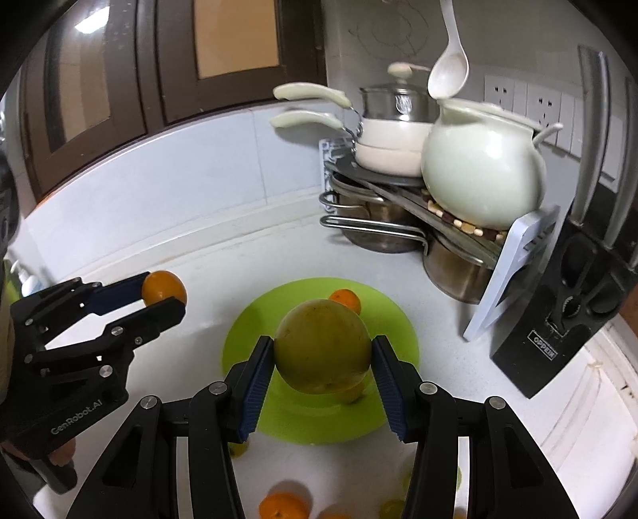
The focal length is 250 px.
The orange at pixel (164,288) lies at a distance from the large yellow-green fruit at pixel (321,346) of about 10.4 cm.
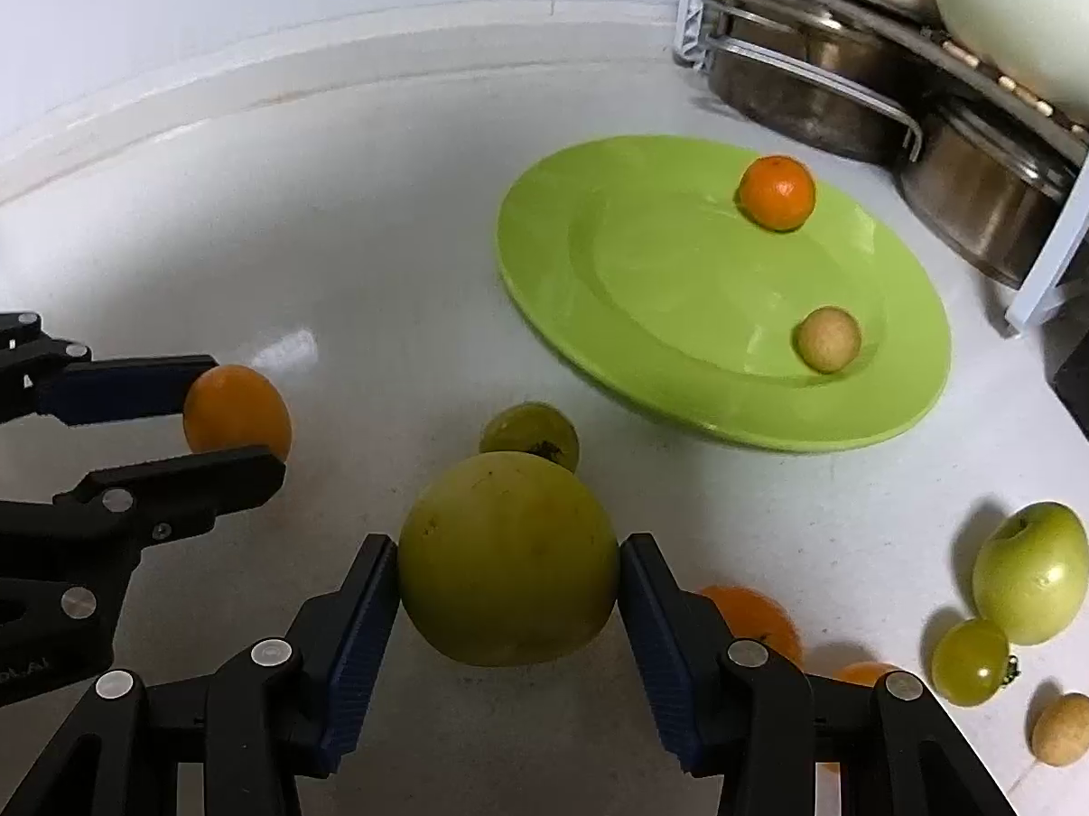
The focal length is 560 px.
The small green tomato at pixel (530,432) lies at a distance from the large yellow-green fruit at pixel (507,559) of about 6.3 cm.
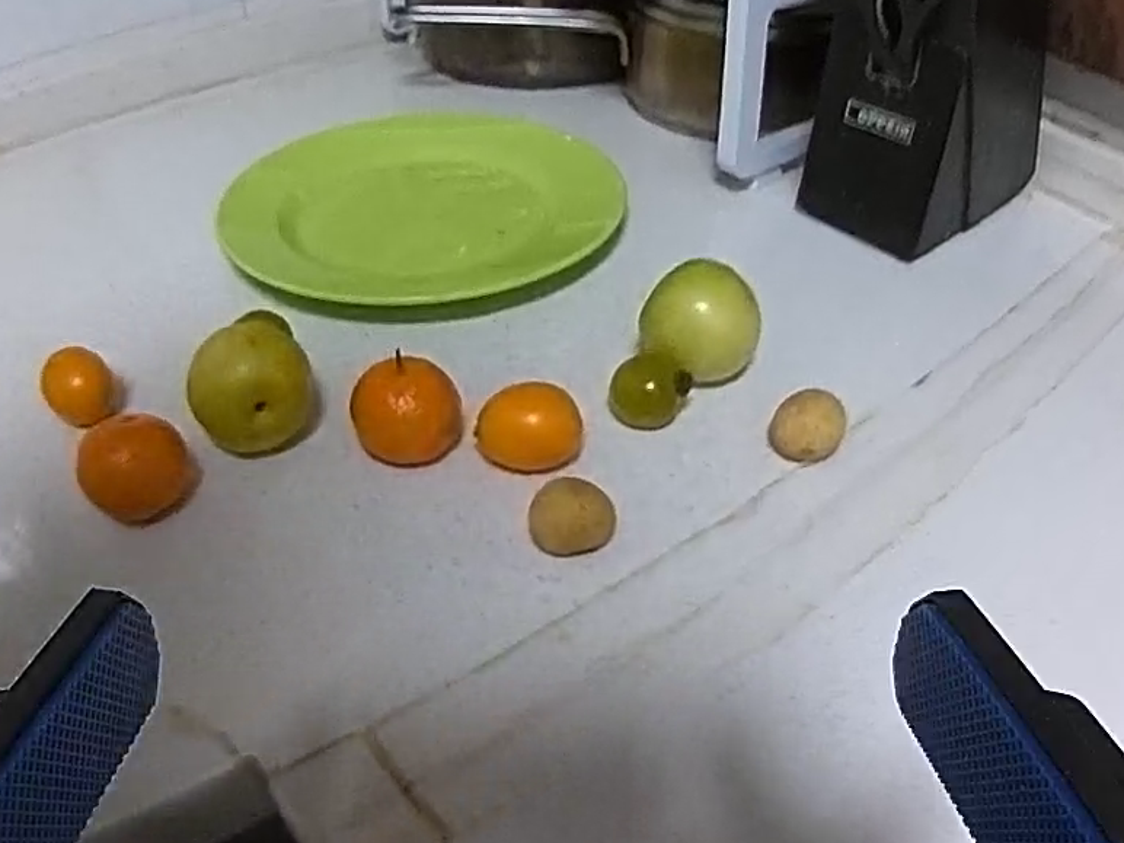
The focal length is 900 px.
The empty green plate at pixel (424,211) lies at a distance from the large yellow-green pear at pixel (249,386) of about 20.1 cm.
